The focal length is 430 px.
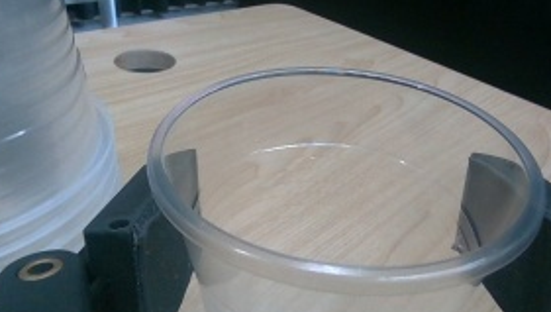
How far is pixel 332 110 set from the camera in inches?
5.19

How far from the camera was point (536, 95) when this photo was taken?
1.04m

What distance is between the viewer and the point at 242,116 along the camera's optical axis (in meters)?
0.12

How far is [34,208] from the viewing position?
3.36 inches

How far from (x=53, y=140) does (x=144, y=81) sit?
26.5 cm

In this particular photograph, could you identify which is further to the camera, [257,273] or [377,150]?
[377,150]

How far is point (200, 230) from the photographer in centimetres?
6.6

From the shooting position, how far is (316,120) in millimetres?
134

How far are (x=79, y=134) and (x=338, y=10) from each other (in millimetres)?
1486

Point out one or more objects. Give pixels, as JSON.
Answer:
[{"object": "single clear plastic cup", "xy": [338, 258]}]

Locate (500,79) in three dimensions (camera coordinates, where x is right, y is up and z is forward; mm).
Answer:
(594, 201, 1099)

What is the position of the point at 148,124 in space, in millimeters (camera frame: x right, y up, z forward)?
(-84, 21, 287)

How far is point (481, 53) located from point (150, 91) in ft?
3.45

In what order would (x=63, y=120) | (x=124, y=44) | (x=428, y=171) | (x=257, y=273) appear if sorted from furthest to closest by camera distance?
(x=124, y=44) → (x=428, y=171) → (x=63, y=120) → (x=257, y=273)

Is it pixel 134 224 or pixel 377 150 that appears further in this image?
pixel 377 150

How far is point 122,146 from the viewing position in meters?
0.26

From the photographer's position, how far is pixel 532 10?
1.01 meters
